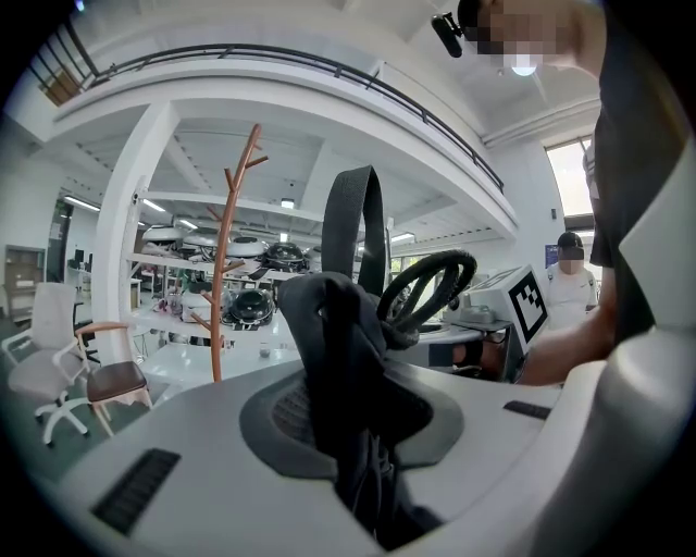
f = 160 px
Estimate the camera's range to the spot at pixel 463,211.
As far as I can tell, the spot at pixel 463,211 is 2.75 m from the camera.
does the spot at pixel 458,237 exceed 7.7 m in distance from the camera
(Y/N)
N
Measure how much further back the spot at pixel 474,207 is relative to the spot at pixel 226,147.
Relative to the camera, the spot at pixel 474,207 is deeper than the spot at pixel 226,147 by 0.56 m.
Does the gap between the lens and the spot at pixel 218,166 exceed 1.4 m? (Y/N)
Y
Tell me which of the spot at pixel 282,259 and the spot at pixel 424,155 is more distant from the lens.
Out of the spot at pixel 282,259 and the spot at pixel 424,155, the one further from the camera is the spot at pixel 424,155.
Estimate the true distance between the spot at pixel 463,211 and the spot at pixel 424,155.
Measured point to point, the spot at pixel 463,211 and the spot at pixel 424,155 are 1.98 m apart.
